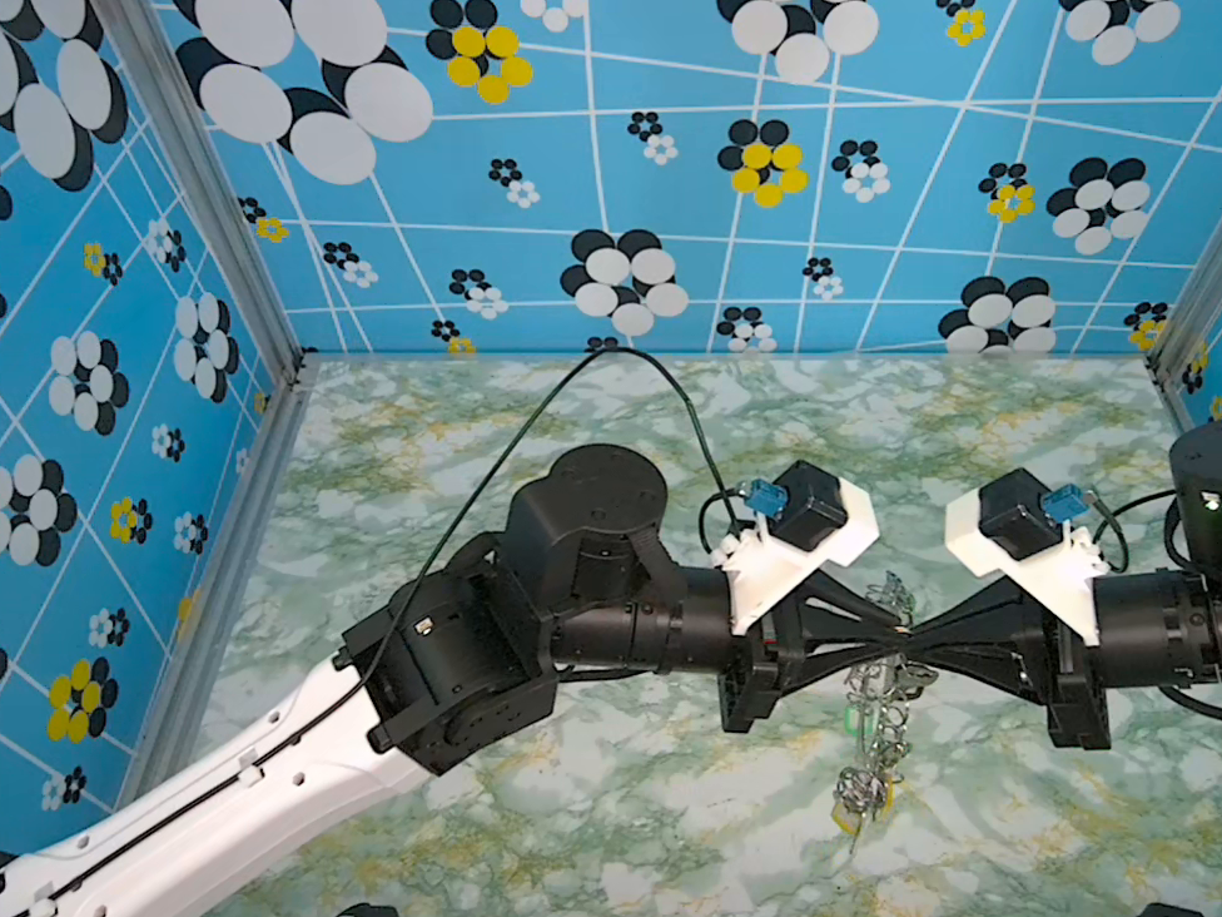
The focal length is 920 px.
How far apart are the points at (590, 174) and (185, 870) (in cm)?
83.1
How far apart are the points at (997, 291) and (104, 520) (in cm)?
104.5
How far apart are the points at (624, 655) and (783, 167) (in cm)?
73.5
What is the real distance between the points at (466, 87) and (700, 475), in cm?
50.4
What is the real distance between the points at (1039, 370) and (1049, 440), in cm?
11.7
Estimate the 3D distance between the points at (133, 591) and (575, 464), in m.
0.715
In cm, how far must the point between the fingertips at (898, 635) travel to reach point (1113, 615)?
11.4
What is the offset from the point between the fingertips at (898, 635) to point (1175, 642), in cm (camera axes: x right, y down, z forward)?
11.3, -1.4, -8.0
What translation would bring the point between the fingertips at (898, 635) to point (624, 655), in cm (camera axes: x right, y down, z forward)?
-15.2, 0.0, -4.8
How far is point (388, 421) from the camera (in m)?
1.163
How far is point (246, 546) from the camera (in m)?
1.063
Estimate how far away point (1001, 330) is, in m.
1.236
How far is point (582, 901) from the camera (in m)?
0.812
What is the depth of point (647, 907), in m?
0.807
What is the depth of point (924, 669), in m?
0.541
